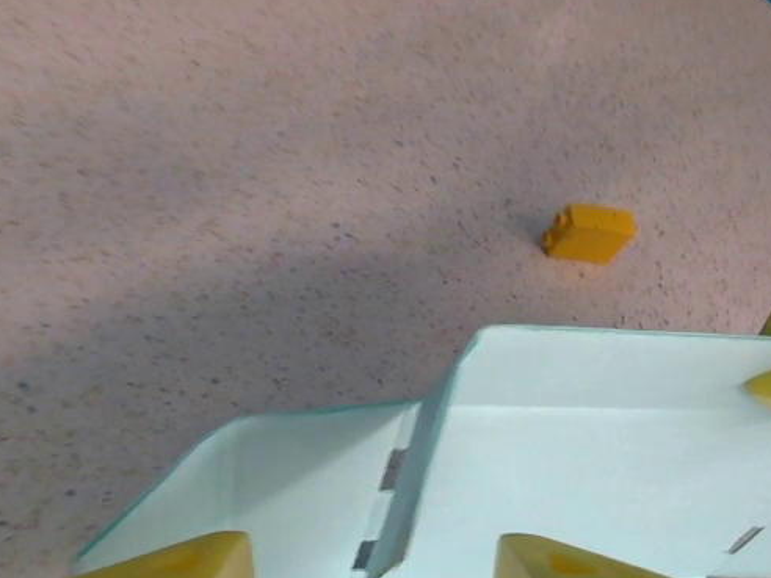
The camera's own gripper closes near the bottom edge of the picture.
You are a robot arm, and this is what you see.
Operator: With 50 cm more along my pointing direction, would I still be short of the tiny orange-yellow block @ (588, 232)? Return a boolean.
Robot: false
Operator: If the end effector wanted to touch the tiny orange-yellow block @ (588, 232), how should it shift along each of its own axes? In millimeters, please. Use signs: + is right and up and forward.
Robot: (+116, -26, +258)
